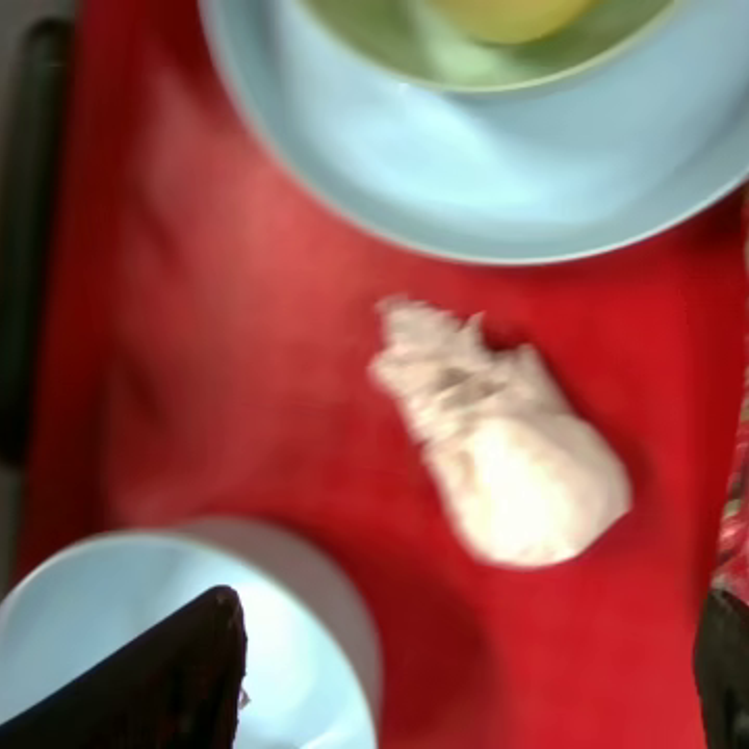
Operator: up or down in the picture so the gripper points at the plate at (541, 175)
Robot: Up
